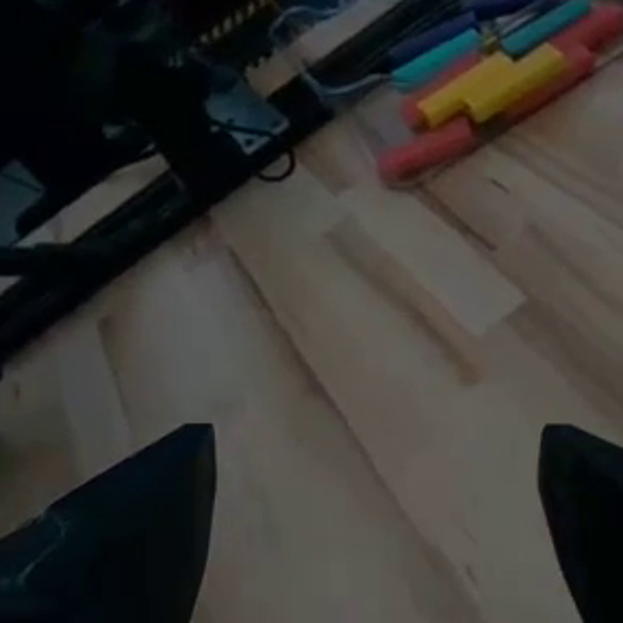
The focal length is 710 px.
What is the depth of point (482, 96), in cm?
52.3
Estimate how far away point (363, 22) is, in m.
0.723
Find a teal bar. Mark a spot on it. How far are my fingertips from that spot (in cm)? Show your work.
Where the fingertips would meet: at (384, 452), depth ≈ 10.9 cm
Teal bar: at (574, 9), depth ≈ 54.9 cm
Forward = object depth - fingertip depth = 54.9 - 10.9 = 44.0 cm
Right of the fingertips ≈ 19.0 cm
Down from the fingertips ≈ -26.9 cm
Distance = sqrt(forward^2 + right^2 + down^2) = sqrt(44.0^2 + 19.0^2 + (-26.9)^2) = 55.0 cm
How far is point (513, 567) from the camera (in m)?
0.341
